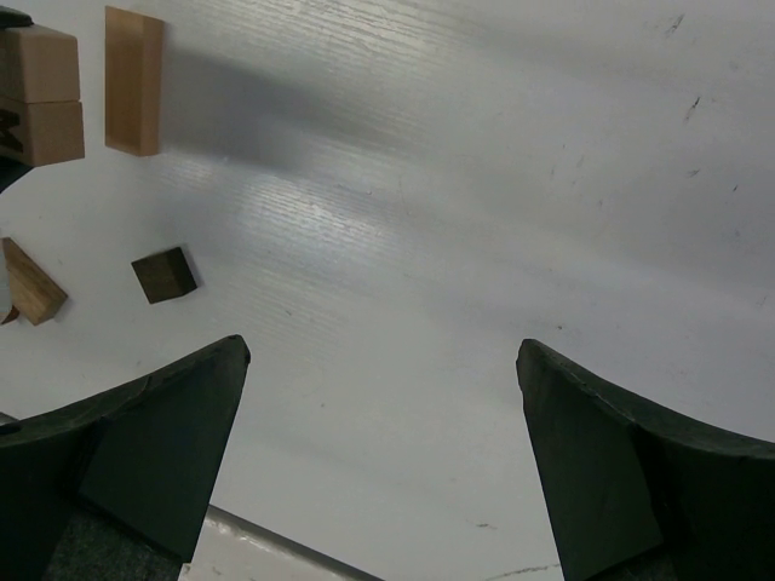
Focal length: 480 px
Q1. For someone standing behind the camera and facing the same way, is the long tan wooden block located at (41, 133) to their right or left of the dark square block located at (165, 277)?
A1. Left

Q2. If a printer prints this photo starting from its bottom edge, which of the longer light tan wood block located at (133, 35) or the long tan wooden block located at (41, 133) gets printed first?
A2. The long tan wooden block

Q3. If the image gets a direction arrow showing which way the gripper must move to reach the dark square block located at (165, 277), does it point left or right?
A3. Left

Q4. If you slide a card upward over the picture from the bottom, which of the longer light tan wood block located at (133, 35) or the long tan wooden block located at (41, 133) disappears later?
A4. The longer light tan wood block

